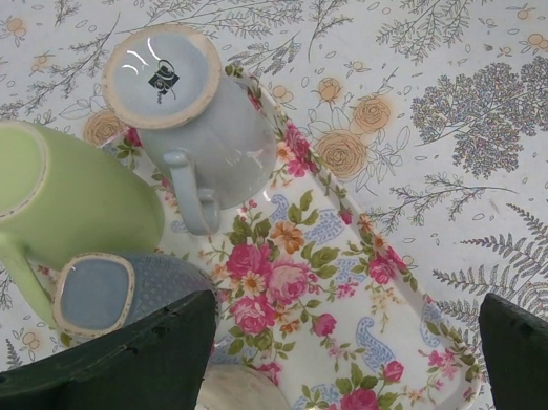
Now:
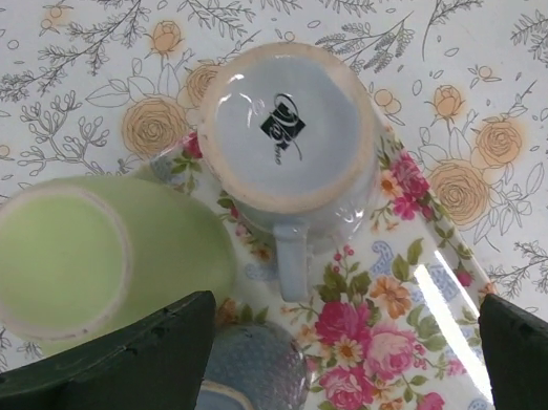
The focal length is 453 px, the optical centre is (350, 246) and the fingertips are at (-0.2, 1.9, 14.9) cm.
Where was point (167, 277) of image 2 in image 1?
[92, 202]
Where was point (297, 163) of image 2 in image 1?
[172, 101]
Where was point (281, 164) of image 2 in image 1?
[161, 103]
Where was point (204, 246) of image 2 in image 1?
[131, 199]
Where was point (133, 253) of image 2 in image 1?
[51, 161]
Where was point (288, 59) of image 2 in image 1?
[163, 35]
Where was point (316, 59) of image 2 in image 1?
[182, 32]
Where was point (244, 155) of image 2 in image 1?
[135, 99]
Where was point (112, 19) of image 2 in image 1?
[81, 59]
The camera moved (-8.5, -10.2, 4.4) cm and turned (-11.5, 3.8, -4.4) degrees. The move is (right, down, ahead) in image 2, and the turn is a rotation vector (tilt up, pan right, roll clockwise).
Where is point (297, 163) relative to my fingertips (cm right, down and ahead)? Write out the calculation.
Same point in image 1: (172, 101)
Lens distortion: small
Corrected for the turn = (172, 101) rotated by (11.5, -3.8, 4.4) degrees = (134, -31)
Parallax in y = -31 - 163 = -194 px
Pixels from centre = -31 - 246 = -277 px
Depth = (focal length × move down - pixels from centre × move ahead) / parallax = (453 × (-10.2) - (-277) × 4.4) / (-194) = (-4620.6 - (-1218.8)) / (-194) = -3401.8 / (-194) = 17.5 cm
Right of the camera = (x - centre x) × depth / focal length = (297 - 350) × 17.5 / 453 = -2.0 cm
Down from the camera = (y - centre y) × depth / focal length = (163 - 246) × 17.5 / 453 = -3.2 cm
From the fingertips = (right, down, depth) - fingertips = (-2.0, -3.2, 17.5) - (-0.2, 1.9, 14.9) = (-1.8, -5.1, 2.6) cm
Between the fingers? no
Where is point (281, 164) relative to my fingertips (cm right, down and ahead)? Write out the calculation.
Same point in image 1: (161, 103)
Lens distortion: small
Corrected for the turn = (161, 103) rotated by (11.5, -3.8, 4.4) degrees = (121, -30)
Parallax in y = -30 - 164 = -194 px
Pixels from centre = -30 - 246 = -276 px
Depth = (focal length × move down - pixels from centre × move ahead) / parallax = (453 × (-10.2) - (-276) × 4.4) / (-194) = (-4620.6 - (-1214.4)) / (-194) = -3406.2 / (-194) = 17.6 cm
Right of the camera = (x - centre x) × depth / focal length = (281 - 350) × 17.6 / 453 = -2.7 cm
Down from the camera = (y - centre y) × depth / focal length = (164 - 246) × 17.6 / 453 = -3.2 cm
From the fingertips = (right, down, depth) - fingertips = (-2.7, -3.2, 17.6) - (-0.2, 1.9, 14.9) = (-2.5, -5.1, 2.7) cm
Between the fingers? no
